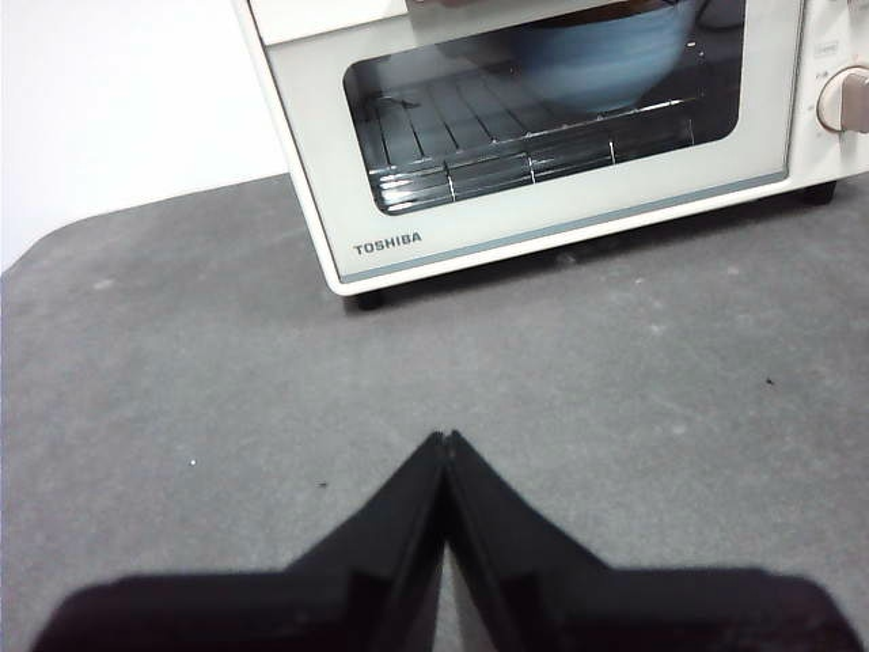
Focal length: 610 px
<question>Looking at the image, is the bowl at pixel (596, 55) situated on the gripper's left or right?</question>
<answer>Right</answer>
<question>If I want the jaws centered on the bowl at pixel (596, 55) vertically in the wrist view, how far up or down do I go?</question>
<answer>92 mm up</answer>
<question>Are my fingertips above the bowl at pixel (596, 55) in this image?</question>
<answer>No</answer>
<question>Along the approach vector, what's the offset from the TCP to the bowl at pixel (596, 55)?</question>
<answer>Around 254 mm</answer>
